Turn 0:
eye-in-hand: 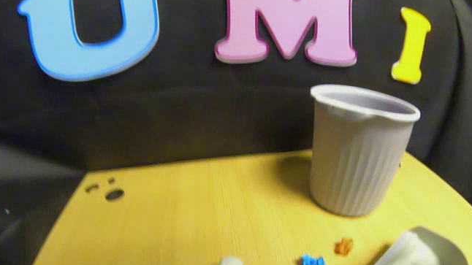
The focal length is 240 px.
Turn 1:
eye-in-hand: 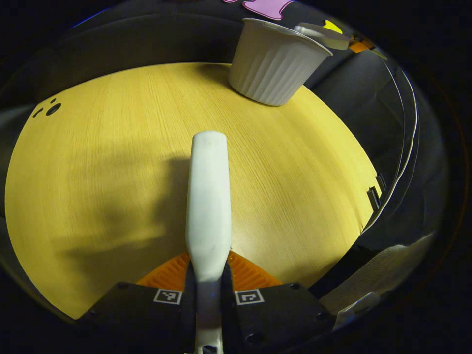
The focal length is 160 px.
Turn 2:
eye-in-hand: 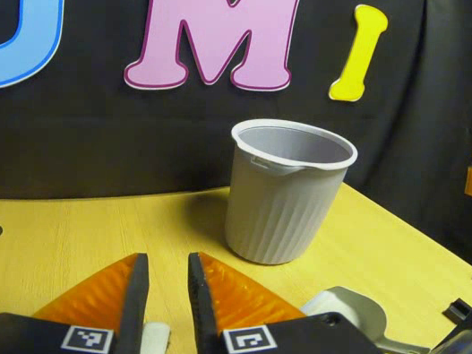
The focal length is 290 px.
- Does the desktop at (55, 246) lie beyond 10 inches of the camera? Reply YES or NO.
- YES.
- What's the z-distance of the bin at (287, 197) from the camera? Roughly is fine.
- About 17 inches.
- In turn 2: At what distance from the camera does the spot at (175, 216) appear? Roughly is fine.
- About 24 inches.
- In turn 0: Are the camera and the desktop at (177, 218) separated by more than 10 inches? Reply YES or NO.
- YES.
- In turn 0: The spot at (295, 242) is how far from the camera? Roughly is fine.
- About 15 inches.
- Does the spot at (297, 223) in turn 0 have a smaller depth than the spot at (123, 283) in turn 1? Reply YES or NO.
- NO.
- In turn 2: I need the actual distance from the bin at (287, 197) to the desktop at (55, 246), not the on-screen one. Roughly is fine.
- About 16 inches.
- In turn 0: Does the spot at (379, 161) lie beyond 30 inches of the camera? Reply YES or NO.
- NO.
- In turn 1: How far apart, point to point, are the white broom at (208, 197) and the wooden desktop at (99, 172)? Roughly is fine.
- About 6 inches.
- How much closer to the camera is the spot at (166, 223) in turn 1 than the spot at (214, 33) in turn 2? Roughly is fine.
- 11 inches.
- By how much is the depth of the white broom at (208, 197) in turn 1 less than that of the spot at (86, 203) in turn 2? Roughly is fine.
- 18 inches.
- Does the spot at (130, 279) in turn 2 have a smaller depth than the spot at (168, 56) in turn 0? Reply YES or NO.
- YES.
